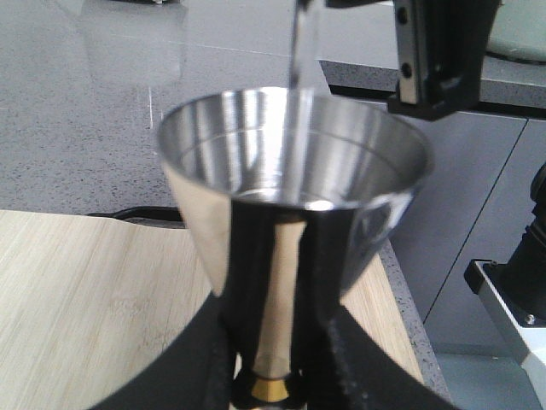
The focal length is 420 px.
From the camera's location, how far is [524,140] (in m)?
0.811

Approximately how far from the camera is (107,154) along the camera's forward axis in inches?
14.80

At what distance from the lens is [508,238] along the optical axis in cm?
95.9

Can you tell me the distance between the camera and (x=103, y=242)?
10.23 inches

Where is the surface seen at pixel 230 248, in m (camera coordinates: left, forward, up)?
(0.007, 0.068, -0.010)

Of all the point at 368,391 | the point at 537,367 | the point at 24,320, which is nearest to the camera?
the point at 368,391

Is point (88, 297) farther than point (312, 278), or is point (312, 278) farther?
point (88, 297)

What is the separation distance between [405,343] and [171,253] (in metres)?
0.144

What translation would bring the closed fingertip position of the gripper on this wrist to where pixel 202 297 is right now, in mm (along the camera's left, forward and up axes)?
(39, 117, -28)

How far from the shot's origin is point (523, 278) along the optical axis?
1.376 feet

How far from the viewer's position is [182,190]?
0.232 feet

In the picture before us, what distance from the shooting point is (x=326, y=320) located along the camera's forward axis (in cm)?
7.9

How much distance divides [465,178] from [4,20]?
0.855 meters

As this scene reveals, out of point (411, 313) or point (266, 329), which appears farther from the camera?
point (411, 313)

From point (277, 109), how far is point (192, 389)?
0.074 meters

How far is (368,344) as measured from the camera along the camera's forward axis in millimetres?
74

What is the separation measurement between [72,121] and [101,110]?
3.6 cm

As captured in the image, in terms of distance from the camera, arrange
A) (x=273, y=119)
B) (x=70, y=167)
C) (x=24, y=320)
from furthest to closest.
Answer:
(x=70, y=167), (x=24, y=320), (x=273, y=119)

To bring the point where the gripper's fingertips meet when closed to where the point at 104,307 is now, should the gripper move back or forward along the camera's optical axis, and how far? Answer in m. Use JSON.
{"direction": "forward", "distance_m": 0.105}

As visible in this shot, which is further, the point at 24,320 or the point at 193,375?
the point at 24,320

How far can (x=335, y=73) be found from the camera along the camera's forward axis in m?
0.707

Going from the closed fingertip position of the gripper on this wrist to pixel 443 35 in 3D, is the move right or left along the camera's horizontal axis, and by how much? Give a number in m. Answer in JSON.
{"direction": "right", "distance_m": 0.047}

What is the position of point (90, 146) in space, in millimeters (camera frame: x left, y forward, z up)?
(166, 382, 37)

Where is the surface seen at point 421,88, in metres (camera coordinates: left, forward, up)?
(-0.042, 0.121, 0.028)

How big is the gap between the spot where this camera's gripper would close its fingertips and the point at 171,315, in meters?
0.123
